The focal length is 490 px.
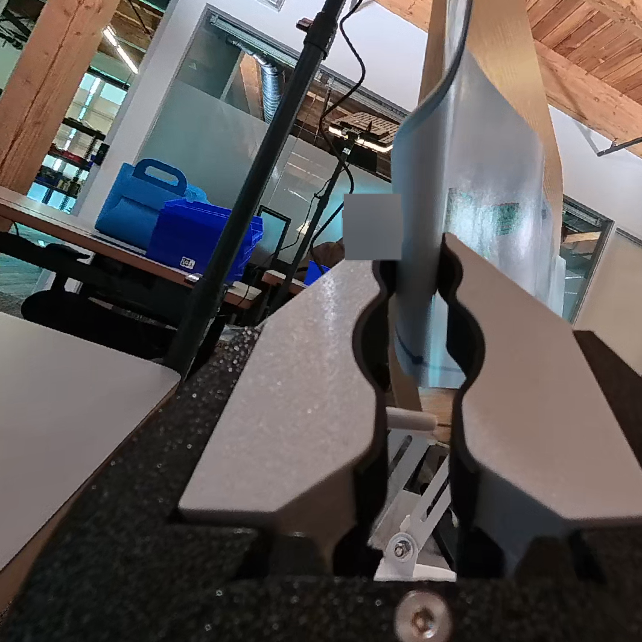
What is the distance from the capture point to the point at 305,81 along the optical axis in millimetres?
515

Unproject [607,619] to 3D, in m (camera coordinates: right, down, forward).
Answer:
(0.030, 0.030, 0.047)

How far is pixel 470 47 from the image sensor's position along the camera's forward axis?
0.155 m

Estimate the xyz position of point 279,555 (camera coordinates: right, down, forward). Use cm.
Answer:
(-0.4, 2.8, 6.3)

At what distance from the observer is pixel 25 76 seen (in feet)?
7.601

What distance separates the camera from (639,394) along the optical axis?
0.073m

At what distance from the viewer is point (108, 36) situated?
379.3 cm

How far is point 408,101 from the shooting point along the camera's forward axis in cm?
369.4

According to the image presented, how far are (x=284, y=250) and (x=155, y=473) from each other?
3.625 metres

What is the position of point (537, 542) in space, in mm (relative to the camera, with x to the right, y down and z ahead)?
(27, 27, 58)

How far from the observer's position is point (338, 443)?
7.5 cm

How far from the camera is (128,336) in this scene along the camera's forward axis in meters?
1.963

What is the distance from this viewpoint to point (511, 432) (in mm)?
71
